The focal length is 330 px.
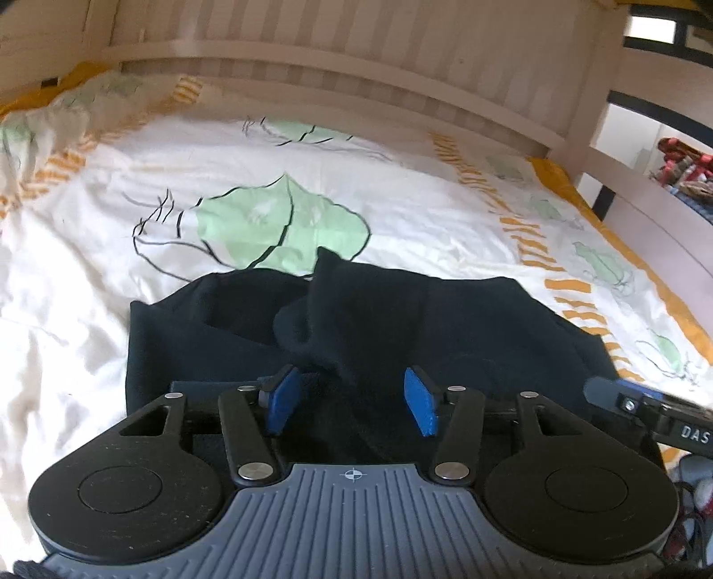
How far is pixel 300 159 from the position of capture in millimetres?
529

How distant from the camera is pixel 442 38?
0.854 meters

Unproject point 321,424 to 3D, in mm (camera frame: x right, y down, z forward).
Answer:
(-17, 68, 170)

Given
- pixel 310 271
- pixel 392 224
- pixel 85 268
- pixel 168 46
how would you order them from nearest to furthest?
1. pixel 85 268
2. pixel 310 271
3. pixel 392 224
4. pixel 168 46

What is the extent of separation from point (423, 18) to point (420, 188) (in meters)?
0.802

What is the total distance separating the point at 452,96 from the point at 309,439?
1183 millimetres

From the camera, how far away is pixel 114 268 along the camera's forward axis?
9.41 inches

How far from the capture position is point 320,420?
0.565ft

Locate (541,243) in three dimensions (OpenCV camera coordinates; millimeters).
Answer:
(352, -103, 542)

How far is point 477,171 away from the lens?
2.728 feet

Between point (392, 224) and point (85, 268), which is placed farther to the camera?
point (392, 224)

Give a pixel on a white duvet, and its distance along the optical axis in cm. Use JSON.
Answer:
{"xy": [133, 177], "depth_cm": 39.6}

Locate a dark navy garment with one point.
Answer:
[366, 324]

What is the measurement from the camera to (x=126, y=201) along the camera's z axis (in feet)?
1.126

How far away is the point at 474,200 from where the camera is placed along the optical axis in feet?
1.982

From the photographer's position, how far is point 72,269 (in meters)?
0.217

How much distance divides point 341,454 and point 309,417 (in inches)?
1.14

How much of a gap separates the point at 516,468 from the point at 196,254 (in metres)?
0.302

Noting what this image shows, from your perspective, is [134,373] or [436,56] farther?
[436,56]
